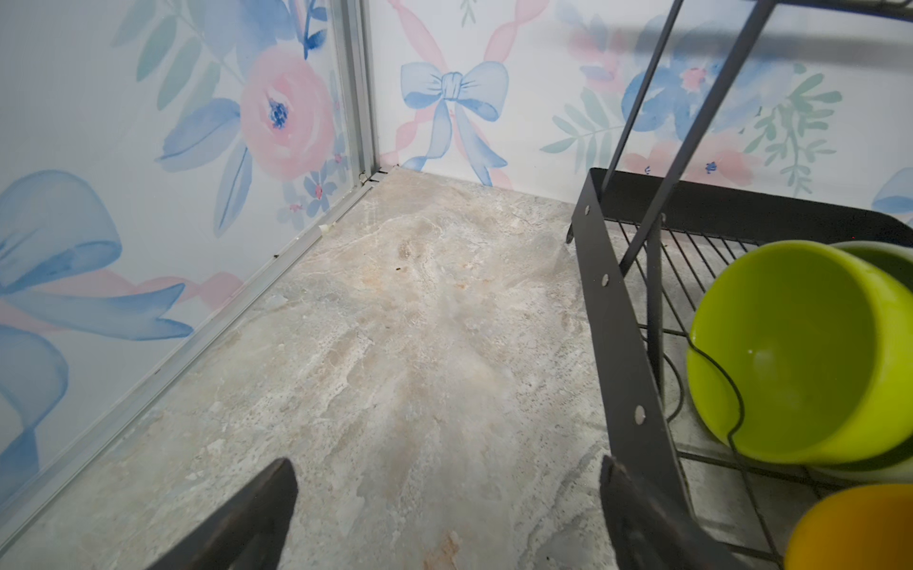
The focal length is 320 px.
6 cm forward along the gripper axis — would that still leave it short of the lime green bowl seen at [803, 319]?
Yes.
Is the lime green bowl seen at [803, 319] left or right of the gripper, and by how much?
19.7 cm to the right.
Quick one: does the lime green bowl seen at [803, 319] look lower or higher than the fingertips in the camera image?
Higher.
